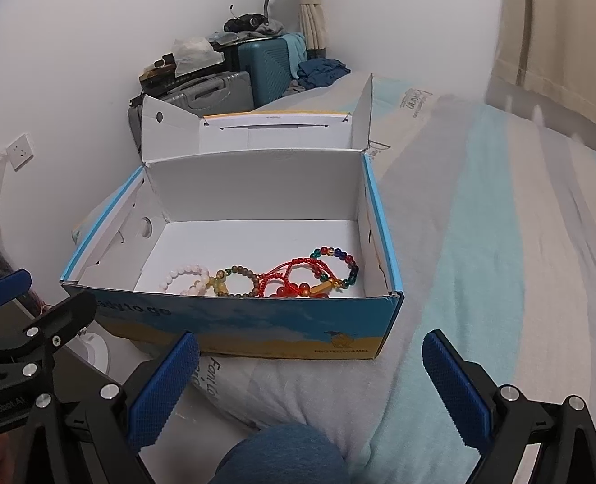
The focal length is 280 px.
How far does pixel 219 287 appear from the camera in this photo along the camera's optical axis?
1.094 ft

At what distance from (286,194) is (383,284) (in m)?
0.22

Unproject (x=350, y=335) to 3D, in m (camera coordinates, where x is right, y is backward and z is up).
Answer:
(0.045, -0.228, -0.081)

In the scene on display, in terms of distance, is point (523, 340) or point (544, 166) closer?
point (523, 340)

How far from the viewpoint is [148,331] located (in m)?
0.26

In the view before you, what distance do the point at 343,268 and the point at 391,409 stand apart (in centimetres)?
18.7

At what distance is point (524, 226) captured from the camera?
399 millimetres

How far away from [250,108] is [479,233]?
0.97 metres

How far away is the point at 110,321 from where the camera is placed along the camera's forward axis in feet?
0.84

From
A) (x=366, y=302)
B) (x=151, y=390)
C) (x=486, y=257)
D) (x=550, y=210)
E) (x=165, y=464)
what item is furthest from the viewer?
(x=165, y=464)

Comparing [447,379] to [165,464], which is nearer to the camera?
[447,379]

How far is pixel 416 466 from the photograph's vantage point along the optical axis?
0.18m

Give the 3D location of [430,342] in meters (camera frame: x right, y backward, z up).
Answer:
(0.052, -0.096, -0.040)

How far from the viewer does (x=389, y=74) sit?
110.4 cm

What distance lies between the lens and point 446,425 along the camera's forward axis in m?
0.20

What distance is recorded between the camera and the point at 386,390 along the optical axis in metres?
0.24

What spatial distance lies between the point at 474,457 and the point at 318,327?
21.6cm

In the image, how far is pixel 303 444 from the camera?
20.0cm

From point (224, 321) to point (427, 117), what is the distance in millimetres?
924

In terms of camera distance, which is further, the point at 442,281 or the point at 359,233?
the point at 359,233

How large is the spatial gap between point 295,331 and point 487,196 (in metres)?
0.50

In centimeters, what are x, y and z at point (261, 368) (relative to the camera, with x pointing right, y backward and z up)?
(-4.0, -27.5, -13.5)

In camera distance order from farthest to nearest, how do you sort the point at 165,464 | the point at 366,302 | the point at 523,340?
the point at 165,464 > the point at 523,340 > the point at 366,302
